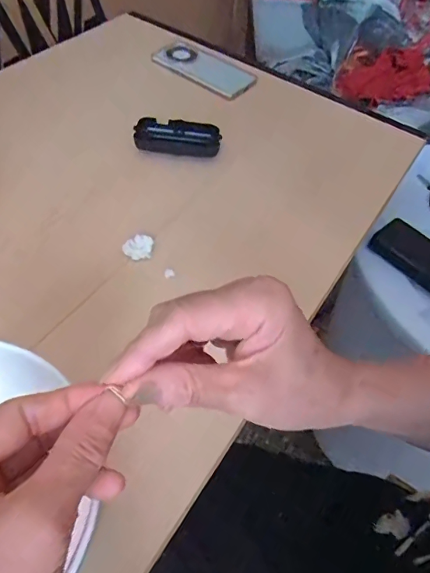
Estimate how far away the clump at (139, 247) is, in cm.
47.0
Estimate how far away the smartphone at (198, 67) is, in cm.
70.4
